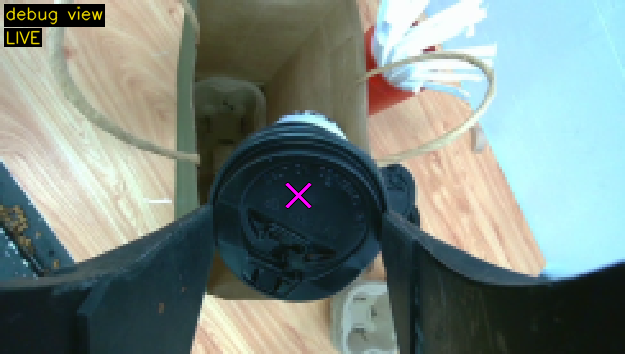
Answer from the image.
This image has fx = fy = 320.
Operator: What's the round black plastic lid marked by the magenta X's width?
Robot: about 80 millimetres
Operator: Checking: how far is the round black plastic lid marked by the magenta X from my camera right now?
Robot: about 139 millimetres
